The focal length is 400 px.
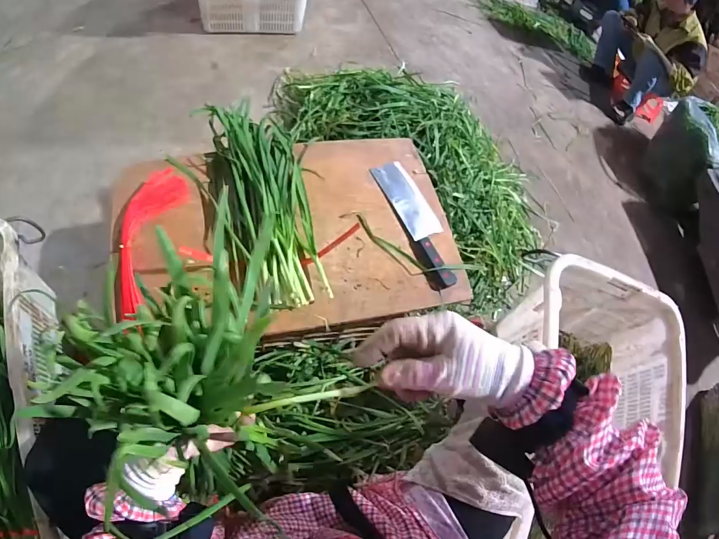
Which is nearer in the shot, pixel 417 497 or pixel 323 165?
pixel 417 497

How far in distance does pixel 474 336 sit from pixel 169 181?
1.887 feet

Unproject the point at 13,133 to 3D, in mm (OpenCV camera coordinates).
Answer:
(-1044, -434, 835)

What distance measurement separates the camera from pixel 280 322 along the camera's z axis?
1.997 feet

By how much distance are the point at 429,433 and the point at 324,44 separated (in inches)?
56.22

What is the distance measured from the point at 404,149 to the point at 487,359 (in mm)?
606

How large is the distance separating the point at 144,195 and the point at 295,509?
0.578 meters

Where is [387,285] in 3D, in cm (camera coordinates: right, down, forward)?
(4.8, 2.6, 67.2)

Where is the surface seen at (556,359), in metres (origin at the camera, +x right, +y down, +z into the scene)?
(0.167, 0.073, 0.301)

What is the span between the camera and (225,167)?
67.9 centimetres

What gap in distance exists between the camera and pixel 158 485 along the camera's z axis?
0.901 ft

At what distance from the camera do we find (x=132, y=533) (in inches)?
10.46

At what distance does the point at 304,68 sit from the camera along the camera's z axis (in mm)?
1303

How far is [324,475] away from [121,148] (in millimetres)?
1050

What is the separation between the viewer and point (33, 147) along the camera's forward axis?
892 mm

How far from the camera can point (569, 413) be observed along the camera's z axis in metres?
0.290

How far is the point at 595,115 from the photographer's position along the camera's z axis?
1654mm

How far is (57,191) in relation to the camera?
889mm

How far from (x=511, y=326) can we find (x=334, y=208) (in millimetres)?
460
